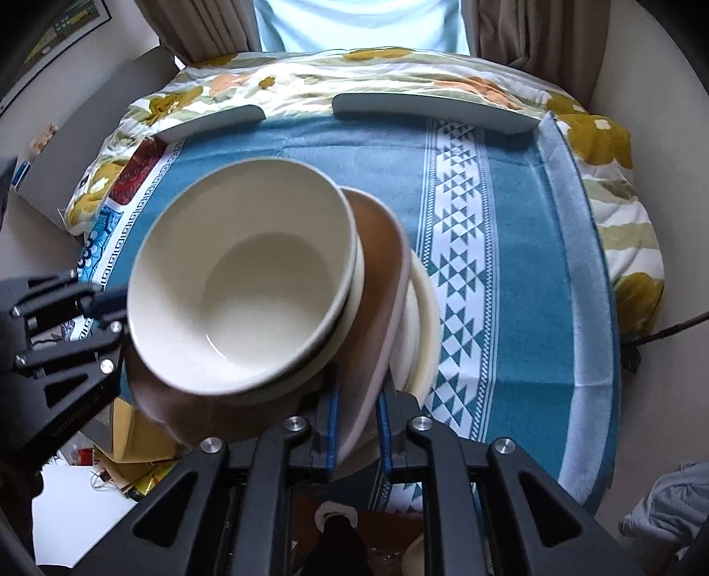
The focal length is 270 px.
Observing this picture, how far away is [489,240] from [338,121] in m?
0.236

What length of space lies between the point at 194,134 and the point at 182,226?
0.380 meters

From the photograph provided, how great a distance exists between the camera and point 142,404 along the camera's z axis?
103mm

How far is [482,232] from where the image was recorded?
0.211 m

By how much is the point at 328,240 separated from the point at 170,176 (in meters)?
0.375

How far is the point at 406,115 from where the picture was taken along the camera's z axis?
0.276 metres

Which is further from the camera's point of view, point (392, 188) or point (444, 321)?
point (392, 188)

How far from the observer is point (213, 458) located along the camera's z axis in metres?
0.061

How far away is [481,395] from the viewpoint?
0.166 metres

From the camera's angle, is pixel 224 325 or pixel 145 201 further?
pixel 145 201

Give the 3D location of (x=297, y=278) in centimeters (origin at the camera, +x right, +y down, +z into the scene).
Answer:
(-2.8, -1.2, 13.1)

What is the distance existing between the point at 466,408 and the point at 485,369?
0.100 ft

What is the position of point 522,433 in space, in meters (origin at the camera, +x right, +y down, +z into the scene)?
(0.119, 0.093, 0.150)

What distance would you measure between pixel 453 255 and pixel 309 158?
0.629 ft

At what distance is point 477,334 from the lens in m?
0.182

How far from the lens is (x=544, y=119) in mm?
202

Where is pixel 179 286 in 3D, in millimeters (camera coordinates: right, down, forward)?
(-97, -9, 128)

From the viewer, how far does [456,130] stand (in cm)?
26.1

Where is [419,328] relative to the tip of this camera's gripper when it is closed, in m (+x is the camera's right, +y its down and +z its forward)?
(0.035, -0.022, 0.021)

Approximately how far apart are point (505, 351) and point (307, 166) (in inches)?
6.91

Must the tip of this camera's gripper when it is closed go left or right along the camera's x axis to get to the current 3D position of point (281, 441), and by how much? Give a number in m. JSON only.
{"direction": "left", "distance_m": 0.023}

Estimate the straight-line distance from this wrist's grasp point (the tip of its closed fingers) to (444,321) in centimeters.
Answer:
9.1

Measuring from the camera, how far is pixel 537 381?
162 mm

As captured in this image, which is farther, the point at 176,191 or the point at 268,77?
the point at 268,77

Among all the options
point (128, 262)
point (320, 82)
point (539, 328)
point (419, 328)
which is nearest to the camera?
point (419, 328)

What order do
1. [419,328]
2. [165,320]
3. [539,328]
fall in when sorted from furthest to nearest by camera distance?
[539,328], [419,328], [165,320]

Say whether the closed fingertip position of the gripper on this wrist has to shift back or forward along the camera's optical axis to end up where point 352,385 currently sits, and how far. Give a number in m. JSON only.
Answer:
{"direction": "back", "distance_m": 0.029}
